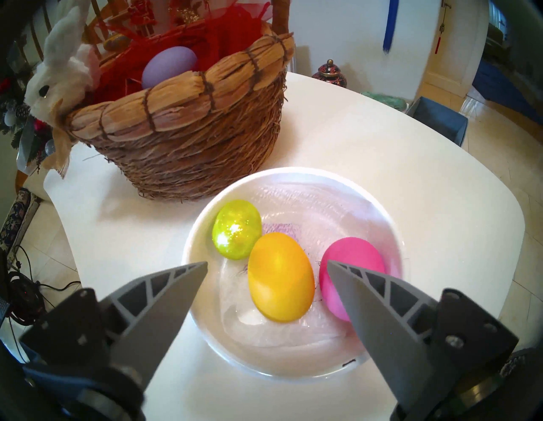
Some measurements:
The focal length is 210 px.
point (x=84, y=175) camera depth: 27.7cm
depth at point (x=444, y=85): 172.2cm
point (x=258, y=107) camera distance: 16.7cm
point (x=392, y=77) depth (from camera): 107.2cm
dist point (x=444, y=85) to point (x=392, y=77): 136.5cm
